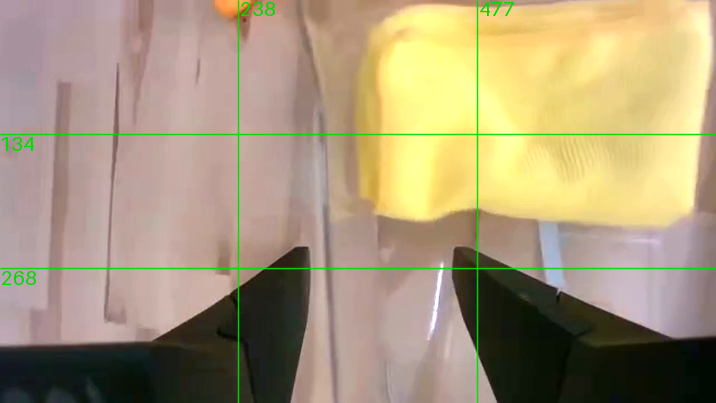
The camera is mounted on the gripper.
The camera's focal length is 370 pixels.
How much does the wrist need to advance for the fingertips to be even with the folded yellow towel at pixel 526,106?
around 6.0 cm
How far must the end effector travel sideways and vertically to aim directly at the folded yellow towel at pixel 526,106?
right by 6.1 cm / up by 4.0 cm
